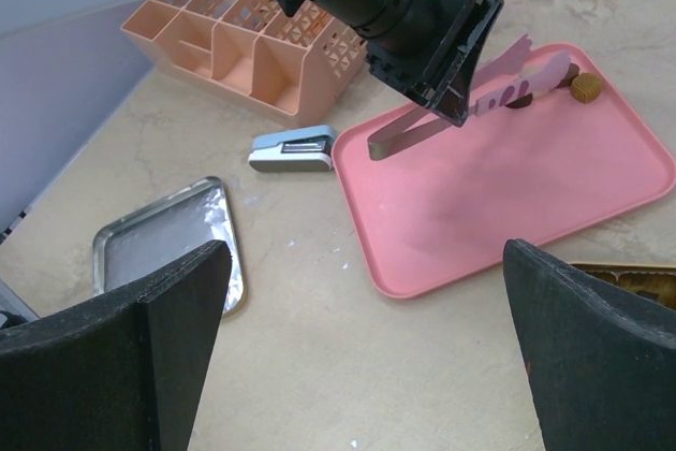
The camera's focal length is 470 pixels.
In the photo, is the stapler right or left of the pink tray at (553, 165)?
left

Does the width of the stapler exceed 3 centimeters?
Yes.

